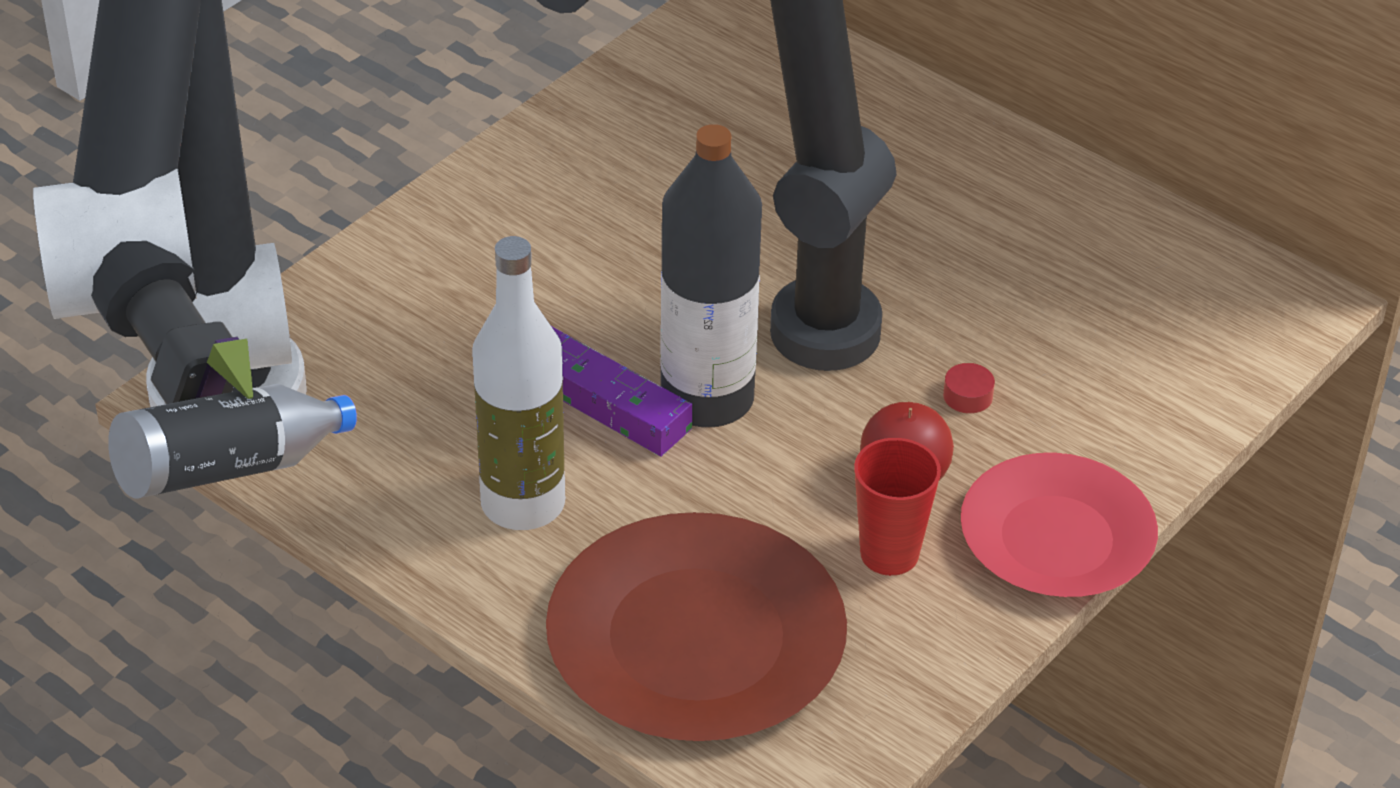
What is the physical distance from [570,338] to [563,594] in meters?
0.303

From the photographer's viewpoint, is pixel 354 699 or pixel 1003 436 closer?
pixel 1003 436

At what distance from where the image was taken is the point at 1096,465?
2.570 metres

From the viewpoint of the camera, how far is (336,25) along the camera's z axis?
4505 millimetres

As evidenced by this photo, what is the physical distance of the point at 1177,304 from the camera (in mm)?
2756

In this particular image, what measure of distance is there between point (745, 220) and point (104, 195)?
54.5 centimetres

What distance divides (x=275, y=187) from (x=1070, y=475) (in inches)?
76.74

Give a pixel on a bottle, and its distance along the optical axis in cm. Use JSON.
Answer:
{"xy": [710, 283], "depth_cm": 250.0}

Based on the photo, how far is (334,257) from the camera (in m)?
2.785

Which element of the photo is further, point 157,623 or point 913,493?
point 157,623

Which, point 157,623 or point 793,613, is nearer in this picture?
point 793,613

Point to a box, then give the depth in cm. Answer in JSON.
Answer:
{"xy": [622, 398], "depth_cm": 260.2}

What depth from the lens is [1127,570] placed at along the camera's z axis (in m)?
2.485

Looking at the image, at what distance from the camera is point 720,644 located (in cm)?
243.4

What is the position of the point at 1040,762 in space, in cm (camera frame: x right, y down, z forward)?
(41.6, 45.0, 347.6)

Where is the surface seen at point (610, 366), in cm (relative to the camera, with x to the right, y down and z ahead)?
(-8.3, -2.5, 263.2)

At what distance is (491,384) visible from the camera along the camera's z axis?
241.2 cm

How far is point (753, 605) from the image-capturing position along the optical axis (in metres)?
2.466

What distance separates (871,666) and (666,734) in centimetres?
19.7
